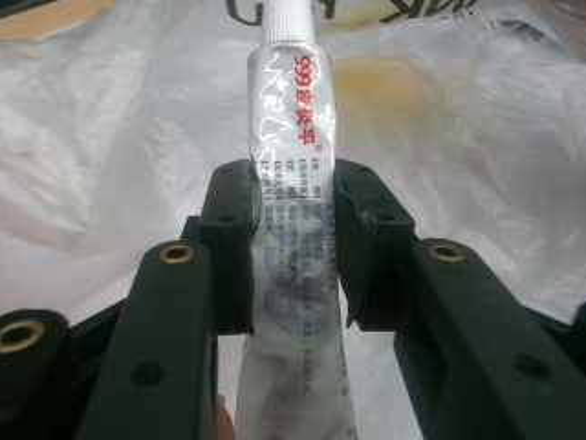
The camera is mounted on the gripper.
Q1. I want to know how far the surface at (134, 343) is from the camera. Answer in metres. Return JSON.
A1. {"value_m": 0.055}

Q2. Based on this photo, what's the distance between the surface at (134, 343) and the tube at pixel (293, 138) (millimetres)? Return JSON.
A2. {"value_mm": 54}

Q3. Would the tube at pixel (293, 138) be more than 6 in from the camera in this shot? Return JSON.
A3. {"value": false}

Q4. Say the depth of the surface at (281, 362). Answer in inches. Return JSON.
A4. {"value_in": 3.5}

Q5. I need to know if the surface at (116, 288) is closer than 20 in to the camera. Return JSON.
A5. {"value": true}

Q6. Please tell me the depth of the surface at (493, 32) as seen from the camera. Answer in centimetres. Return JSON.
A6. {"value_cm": 39.4}

